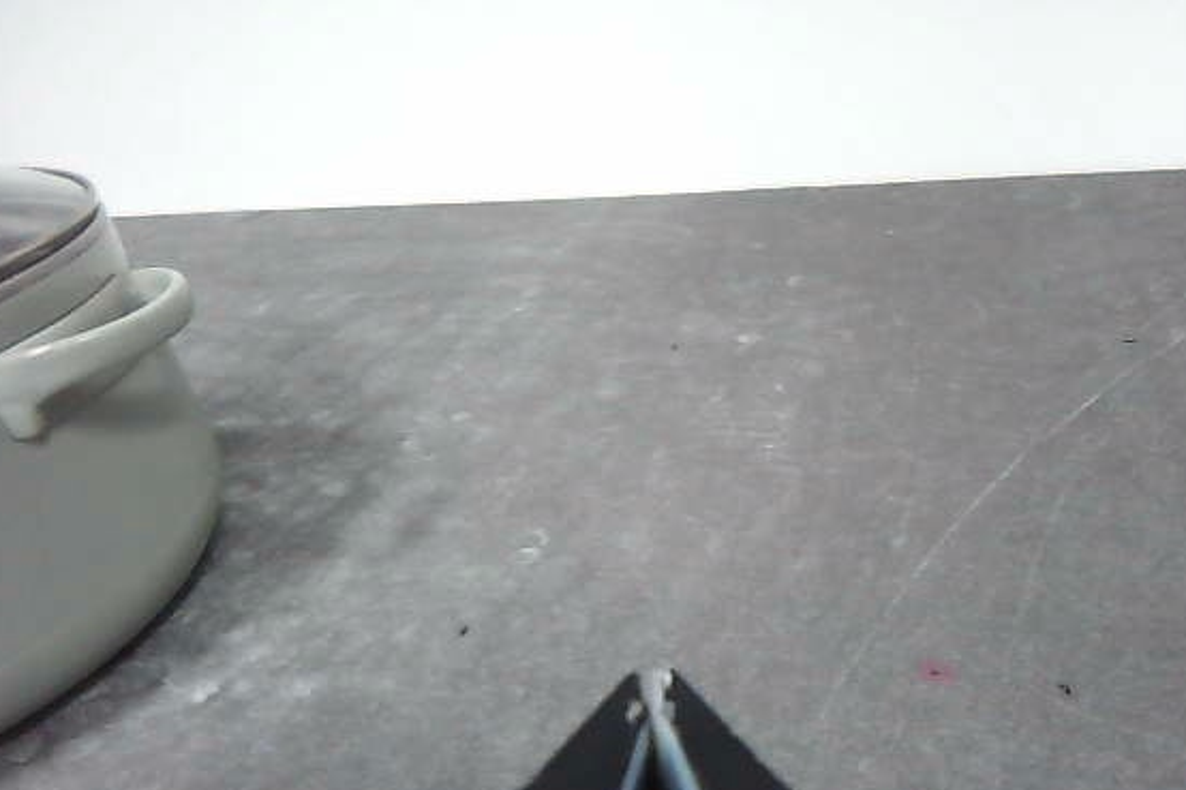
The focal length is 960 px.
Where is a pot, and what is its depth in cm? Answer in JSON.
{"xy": [58, 493], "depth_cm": 29.0}
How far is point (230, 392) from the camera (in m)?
0.531
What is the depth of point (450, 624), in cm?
34.3
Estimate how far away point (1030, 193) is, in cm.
67.1
